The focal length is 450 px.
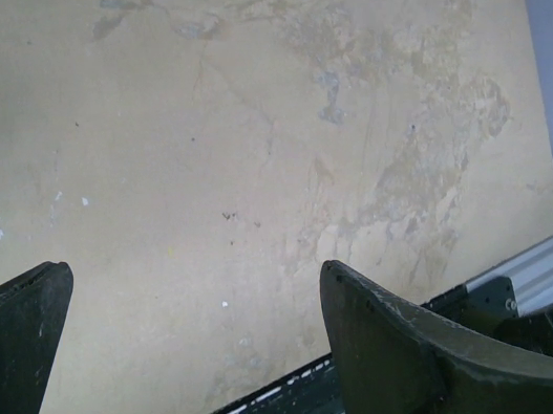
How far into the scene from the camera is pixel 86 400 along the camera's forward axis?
374 millimetres

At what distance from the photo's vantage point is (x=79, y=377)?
370 millimetres

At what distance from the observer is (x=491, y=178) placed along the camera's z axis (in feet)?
2.033

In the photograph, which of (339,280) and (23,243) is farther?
(23,243)

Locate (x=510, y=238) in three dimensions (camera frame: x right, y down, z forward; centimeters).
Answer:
(30.5, 4.1, 64.2)

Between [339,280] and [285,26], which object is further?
[285,26]

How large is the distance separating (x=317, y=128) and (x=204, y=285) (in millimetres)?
201

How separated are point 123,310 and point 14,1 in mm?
274

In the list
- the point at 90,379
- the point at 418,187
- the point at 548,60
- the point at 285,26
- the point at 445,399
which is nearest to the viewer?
the point at 445,399

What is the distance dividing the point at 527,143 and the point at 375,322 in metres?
0.642

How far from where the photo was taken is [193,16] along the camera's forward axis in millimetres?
410

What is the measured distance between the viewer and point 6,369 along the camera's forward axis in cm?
9.6

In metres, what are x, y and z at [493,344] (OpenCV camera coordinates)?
(0.039, 0.025, 0.088)

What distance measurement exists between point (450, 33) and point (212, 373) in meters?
0.483

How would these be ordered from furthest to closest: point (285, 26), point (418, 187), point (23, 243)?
point (418, 187)
point (285, 26)
point (23, 243)

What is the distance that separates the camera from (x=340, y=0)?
493mm

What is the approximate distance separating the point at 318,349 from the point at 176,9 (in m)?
0.371

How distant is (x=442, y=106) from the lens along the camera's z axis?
0.573 meters

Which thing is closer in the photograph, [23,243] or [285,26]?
[23,243]

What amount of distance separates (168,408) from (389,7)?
48.6 centimetres

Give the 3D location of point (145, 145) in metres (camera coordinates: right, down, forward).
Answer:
(-0.118, -0.055, 0.392)

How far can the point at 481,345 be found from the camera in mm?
86

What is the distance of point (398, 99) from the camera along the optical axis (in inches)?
21.17
